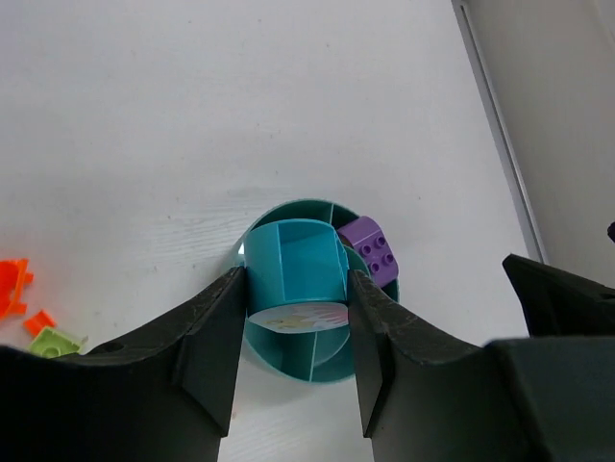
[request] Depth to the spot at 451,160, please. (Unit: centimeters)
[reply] 53.1 centimeters
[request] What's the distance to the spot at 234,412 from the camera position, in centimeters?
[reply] 34.2 centimeters
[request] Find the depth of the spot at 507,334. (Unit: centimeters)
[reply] 49.3 centimeters
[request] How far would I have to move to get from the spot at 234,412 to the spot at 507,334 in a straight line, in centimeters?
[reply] 36.4 centimeters
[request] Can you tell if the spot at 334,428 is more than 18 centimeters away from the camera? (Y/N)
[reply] Y
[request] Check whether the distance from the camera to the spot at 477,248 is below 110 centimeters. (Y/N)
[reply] Y
